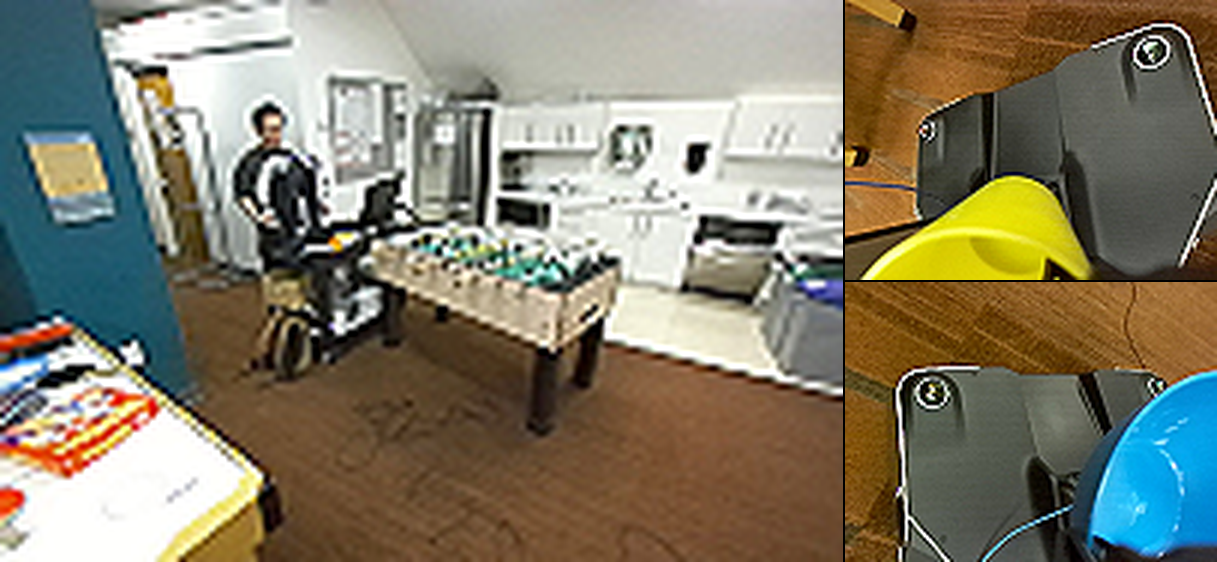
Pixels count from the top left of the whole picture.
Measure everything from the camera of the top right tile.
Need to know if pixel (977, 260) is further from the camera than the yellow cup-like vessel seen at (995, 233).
Yes
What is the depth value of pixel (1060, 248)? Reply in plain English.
I'd say 9.7 cm.
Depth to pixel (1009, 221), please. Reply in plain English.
Its depth is about 11.3 cm.
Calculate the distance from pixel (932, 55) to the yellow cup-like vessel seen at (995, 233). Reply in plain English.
Roughly 115.2 cm in a straight line.
